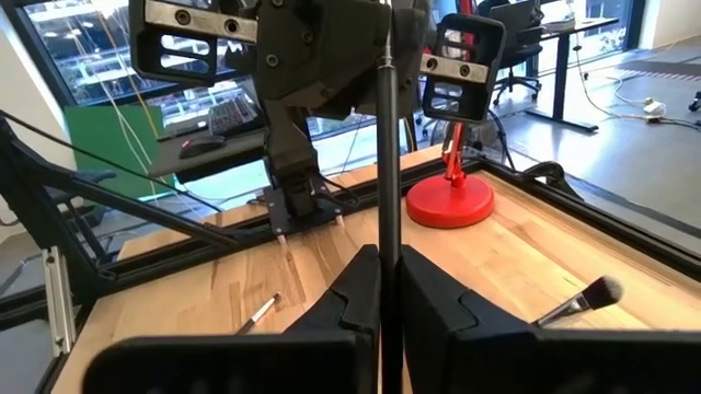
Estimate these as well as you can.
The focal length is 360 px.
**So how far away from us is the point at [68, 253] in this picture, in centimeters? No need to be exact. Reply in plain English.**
The depth is 52 centimetres.

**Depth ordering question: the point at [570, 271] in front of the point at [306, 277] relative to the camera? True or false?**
true

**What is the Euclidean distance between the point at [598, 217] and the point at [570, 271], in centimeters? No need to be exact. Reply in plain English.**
It's about 12 centimetres.

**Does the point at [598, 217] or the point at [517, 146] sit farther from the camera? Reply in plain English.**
The point at [517, 146], I'd say.

